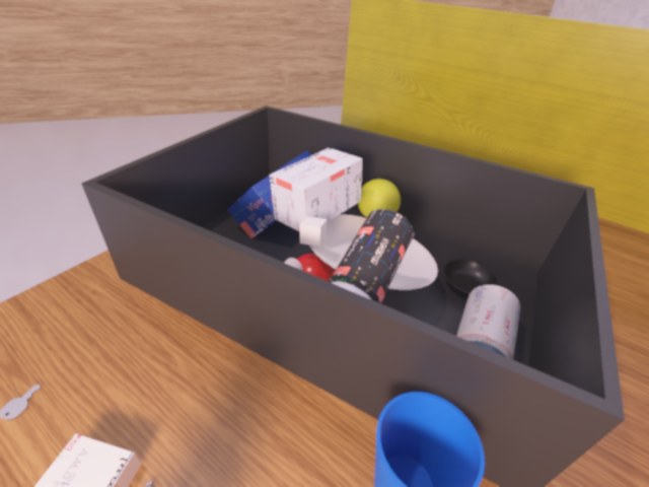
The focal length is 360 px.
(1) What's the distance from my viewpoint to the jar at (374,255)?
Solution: 39.8 cm
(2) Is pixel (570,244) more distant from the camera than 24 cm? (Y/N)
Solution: Y
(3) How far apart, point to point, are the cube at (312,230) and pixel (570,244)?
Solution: 36.4 cm
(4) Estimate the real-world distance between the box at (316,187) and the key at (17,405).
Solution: 43.0 cm
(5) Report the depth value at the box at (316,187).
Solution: 49.3 cm
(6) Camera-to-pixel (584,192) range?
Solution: 53.5 cm
